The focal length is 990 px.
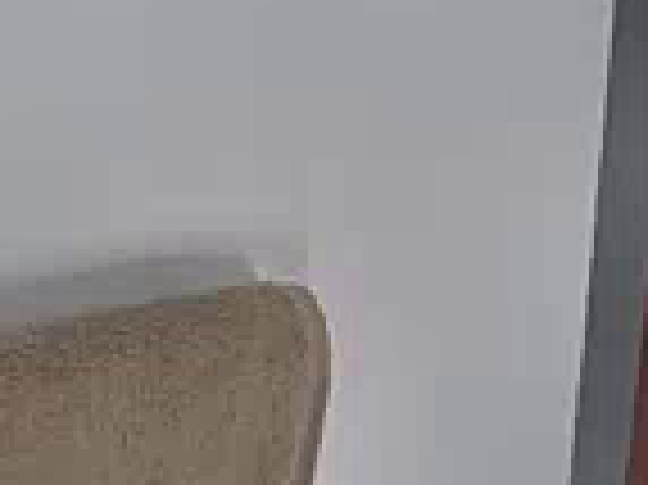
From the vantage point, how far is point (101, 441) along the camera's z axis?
30.5 cm

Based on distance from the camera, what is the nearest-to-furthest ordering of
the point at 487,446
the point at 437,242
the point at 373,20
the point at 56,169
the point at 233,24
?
the point at 56,169
the point at 233,24
the point at 373,20
the point at 437,242
the point at 487,446

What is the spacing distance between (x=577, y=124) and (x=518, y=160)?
43 millimetres

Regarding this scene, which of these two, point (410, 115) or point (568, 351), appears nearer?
point (410, 115)

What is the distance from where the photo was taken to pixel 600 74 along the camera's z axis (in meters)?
0.484

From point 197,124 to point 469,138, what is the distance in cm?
14.2

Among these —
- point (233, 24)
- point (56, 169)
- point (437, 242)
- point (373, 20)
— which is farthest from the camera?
point (437, 242)

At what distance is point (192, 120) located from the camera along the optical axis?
33.1cm

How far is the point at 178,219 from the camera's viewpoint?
0.335 metres

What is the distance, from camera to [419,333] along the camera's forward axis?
0.436 meters

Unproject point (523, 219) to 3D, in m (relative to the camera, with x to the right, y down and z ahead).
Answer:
(0.088, -0.010, 0.469)

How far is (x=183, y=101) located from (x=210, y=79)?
0.013m

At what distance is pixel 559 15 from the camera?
0.456 metres

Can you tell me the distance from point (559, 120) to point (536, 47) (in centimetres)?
3.9

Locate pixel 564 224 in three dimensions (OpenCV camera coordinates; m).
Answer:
(0.111, -0.008, 0.491)

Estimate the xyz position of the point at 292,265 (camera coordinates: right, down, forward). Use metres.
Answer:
(-0.013, 0.009, 0.377)

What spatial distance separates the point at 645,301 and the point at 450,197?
6.498ft

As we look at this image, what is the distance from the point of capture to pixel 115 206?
0.317 meters

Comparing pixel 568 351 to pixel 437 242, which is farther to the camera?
pixel 568 351

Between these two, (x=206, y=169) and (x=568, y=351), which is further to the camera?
(x=568, y=351)

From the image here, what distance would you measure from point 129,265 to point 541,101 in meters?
0.220

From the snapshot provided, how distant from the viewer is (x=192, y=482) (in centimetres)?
33.6

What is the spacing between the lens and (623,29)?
6.580ft
